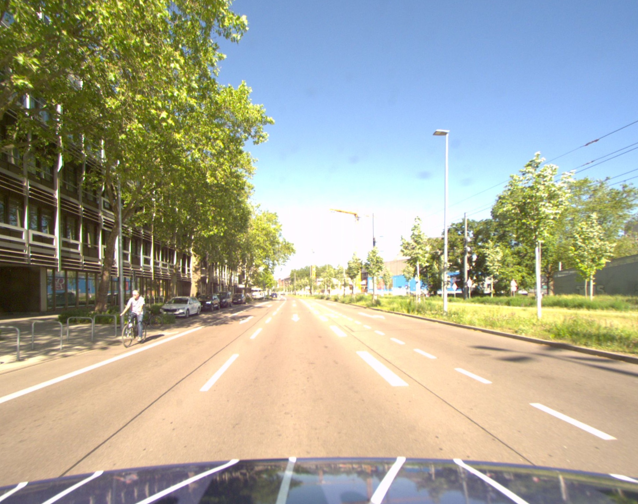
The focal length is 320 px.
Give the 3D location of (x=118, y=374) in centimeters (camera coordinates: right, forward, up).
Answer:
(-443, 643, -266)

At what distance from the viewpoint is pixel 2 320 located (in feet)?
54.0

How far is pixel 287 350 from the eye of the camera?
28.7ft

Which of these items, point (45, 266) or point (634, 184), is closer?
point (45, 266)

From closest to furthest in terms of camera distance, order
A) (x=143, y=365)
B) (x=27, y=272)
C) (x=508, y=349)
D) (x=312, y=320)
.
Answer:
(x=143, y=365) → (x=508, y=349) → (x=312, y=320) → (x=27, y=272)

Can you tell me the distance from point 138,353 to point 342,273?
44.2 meters

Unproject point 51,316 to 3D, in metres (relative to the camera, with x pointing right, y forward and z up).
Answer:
(-17.60, 19.32, -4.19)

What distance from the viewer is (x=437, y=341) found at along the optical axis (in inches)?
391

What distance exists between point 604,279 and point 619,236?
68.9ft

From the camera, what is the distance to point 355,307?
1205 inches

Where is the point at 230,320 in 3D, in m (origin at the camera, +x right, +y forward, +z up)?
(-5.54, 19.21, -4.30)

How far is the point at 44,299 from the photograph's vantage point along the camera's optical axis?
20.0 metres

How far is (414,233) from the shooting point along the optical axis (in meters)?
21.2

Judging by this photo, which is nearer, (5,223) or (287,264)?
(5,223)

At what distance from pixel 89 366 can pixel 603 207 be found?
71089mm

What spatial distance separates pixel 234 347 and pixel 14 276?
66.8 ft

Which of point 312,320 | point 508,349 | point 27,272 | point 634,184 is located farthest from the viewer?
point 634,184

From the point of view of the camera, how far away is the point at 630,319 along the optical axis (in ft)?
45.5

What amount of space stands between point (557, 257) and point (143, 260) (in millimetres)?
63253

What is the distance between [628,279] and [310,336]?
47.0 metres

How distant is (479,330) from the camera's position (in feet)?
38.0

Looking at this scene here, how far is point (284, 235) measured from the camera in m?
60.3
